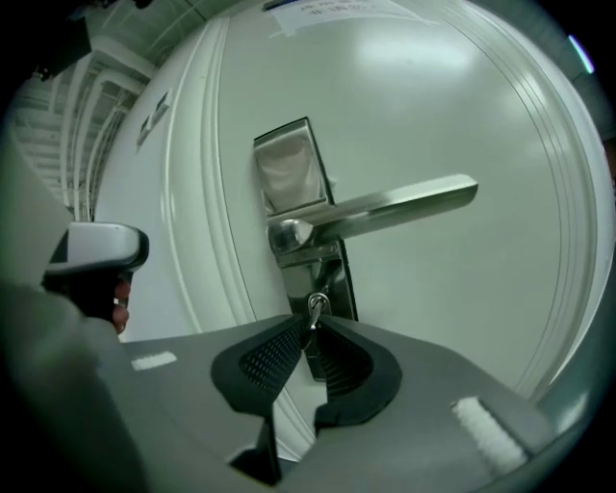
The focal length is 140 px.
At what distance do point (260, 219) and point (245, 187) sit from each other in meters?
0.043

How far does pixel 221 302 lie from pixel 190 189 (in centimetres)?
16.3

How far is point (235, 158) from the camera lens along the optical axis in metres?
0.152

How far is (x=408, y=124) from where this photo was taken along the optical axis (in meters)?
0.102

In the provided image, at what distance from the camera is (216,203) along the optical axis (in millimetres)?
162

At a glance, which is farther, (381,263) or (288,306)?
(288,306)

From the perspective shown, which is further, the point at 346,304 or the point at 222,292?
the point at 222,292

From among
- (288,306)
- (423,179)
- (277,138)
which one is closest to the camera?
(423,179)

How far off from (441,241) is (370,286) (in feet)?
0.269

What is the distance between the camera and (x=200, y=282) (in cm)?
16.7

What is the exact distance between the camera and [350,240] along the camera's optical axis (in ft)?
0.434

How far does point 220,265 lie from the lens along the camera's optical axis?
0.166 metres

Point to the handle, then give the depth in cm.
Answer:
(405, 208), 6.4 cm

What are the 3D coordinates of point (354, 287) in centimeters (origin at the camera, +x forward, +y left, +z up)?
(13.6, -4.4, -4.2)

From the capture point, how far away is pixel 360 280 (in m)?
0.134

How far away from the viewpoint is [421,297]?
120 millimetres

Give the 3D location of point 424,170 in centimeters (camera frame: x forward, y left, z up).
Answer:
(10.5, -10.6, 6.8)

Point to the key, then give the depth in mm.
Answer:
[317,306], 139 mm
